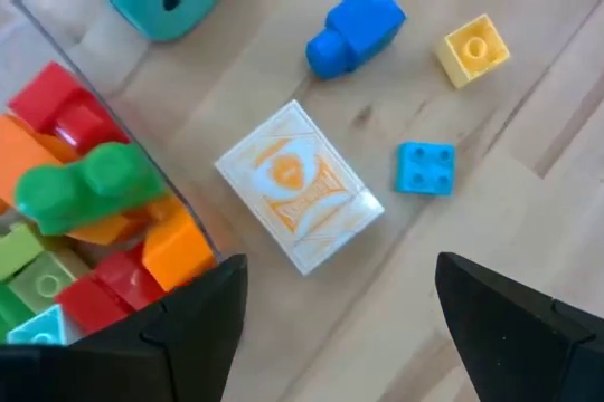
(1) Tell me the x, y, z offset in millimetres from the gripper's fingertips to the orange-printed card, along camera axes x right, y down, z forward.
Solution: -27, -41, 117
